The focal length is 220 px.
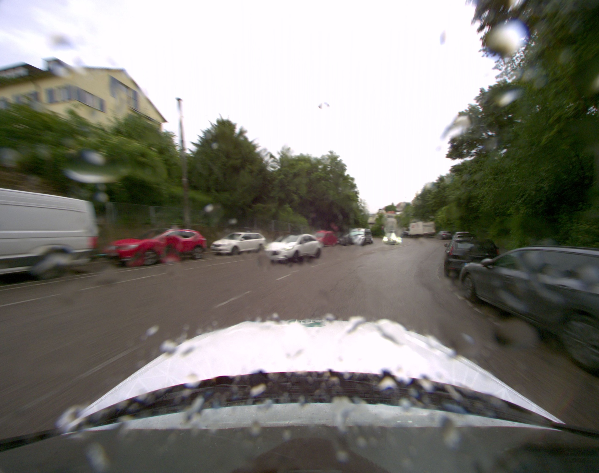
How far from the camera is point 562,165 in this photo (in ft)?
26.3

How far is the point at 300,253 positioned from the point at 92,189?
12.2 meters

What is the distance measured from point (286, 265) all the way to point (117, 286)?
6.60 metres

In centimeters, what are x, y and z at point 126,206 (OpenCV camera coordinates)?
(-1095, -174, 1386)

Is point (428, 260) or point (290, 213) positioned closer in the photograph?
point (428, 260)

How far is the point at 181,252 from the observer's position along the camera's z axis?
36.3 feet

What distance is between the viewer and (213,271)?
8506mm

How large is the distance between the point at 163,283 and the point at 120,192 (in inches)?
341

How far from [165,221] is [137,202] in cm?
194

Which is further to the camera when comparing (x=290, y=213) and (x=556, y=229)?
(x=290, y=213)

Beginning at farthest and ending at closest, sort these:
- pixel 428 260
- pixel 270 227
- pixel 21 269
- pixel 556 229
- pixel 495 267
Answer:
1. pixel 270 227
2. pixel 428 260
3. pixel 556 229
4. pixel 21 269
5. pixel 495 267

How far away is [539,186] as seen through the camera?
8001 mm

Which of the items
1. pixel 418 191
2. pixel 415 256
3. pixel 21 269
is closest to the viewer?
pixel 21 269

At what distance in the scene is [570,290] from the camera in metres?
2.88

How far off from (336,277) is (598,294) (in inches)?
223

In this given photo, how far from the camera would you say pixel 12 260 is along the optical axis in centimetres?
594

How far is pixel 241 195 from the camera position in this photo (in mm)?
18343

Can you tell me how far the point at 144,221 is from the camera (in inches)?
552

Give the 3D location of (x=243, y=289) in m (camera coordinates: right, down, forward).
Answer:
(-1.64, 1.45, 6.11)

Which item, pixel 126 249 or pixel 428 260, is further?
pixel 428 260

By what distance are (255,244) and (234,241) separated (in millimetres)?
1938

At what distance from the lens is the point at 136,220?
558 inches

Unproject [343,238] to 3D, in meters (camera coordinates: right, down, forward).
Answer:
(4.93, 0.34, 27.88)
